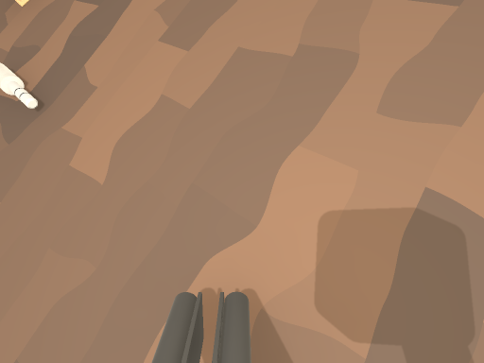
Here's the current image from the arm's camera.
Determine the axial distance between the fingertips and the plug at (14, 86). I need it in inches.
Around 4in forward.
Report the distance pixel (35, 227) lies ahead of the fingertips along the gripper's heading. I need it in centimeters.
Approx. 5cm.
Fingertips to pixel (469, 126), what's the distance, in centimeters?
About 11cm straight-line.
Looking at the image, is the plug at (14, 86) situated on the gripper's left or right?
left
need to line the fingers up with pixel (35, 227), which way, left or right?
Looks like left.
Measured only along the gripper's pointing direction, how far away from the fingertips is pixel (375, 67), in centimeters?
Pixel (375, 67): 5cm.
